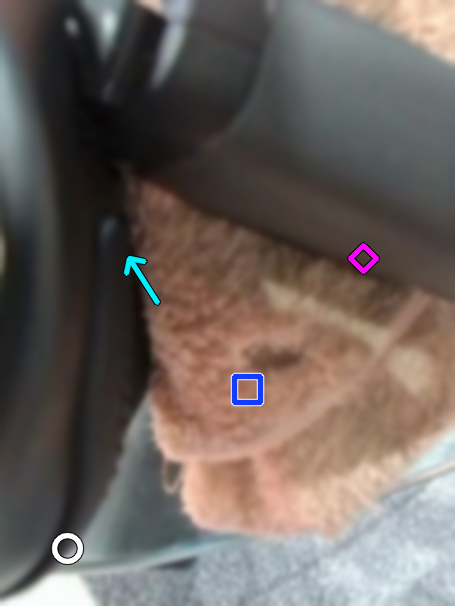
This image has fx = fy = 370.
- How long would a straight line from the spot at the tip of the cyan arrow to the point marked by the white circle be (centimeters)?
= 4.9
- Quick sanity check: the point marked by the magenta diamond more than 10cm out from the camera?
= nope
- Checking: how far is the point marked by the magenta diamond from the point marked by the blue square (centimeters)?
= 3.1
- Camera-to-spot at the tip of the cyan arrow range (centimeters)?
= 6.2
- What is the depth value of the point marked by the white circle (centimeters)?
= 6.7
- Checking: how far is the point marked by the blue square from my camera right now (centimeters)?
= 7.0
